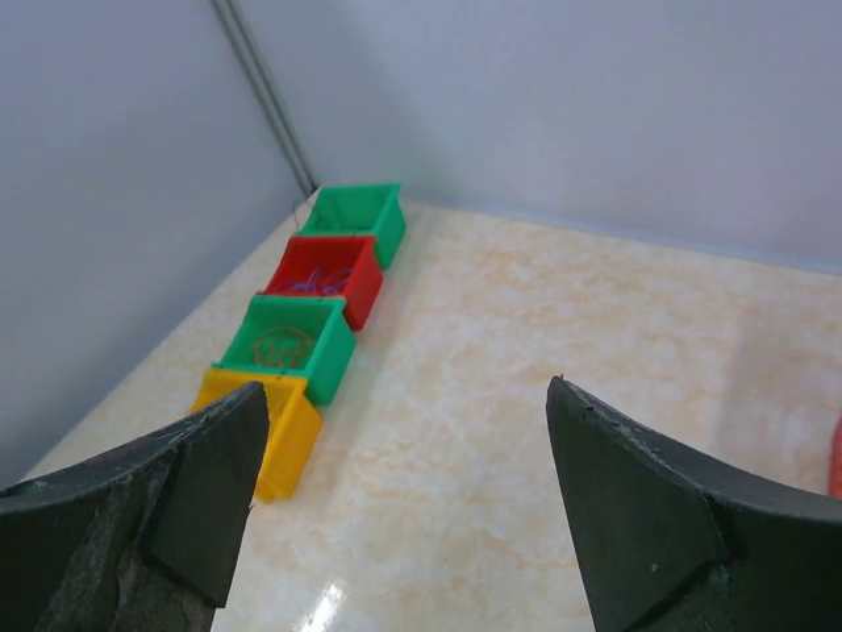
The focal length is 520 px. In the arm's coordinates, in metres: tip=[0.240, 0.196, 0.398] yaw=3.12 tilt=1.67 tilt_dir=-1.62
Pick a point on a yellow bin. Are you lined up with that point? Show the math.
Yellow bin: at (294, 418)
Where the gripper would land, going straight down: below the image
Gap right in the image ≈ -0.208 m
Gap up in the image ≈ 0.234 m
Image right, in the arm's axes = (cos(yaw), sin(yaw)) = (cos(3.12), sin(3.12)) = (-1.000, 0.022)
Image up, in the arm's axes = (-sin(yaw), cos(yaw)) = (-0.022, -1.000)
Move = gap right × image right + gap up × image up = -0.208 × (-1.000, 0.022) + 0.234 × (-0.022, -1.000) = (0.203, -0.239) m
Goal = tip + move = (0.240, 0.196) + (0.203, -0.239) = (0.443, -0.043) m
Distance to move = √(0.203² + (-0.239)²) = 0.314 m
Lined up (within 0.02 m)? 0.314 ≥ 0.02, so no
